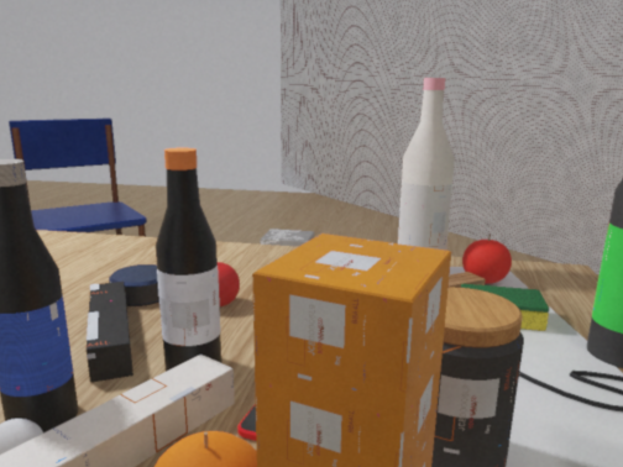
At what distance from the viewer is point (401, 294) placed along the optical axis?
0.20 m

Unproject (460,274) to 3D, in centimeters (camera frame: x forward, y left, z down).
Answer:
(78.4, -22.0, 6.2)

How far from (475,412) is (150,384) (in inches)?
10.69

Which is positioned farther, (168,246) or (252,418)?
(168,246)

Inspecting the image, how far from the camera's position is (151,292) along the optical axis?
71.9 cm

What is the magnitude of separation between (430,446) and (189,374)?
265mm

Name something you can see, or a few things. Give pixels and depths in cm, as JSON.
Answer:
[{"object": "can", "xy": [139, 284], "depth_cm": 71.0}, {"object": "box", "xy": [93, 449], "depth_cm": 37.9}, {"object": "jar", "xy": [476, 388], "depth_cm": 36.6}]

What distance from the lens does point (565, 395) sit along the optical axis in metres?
0.51

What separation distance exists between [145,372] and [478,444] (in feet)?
1.13

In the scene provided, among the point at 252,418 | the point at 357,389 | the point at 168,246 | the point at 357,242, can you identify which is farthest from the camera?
the point at 168,246

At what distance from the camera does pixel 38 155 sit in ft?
7.58

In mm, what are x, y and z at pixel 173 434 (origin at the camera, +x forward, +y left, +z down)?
(441, 116, 170)

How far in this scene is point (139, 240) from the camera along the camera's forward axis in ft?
3.38

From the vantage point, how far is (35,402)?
441 millimetres

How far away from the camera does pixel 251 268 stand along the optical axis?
87.6 centimetres

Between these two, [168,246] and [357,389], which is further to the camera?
[168,246]

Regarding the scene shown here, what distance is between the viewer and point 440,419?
37.9 centimetres

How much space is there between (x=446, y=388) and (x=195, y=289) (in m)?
0.26
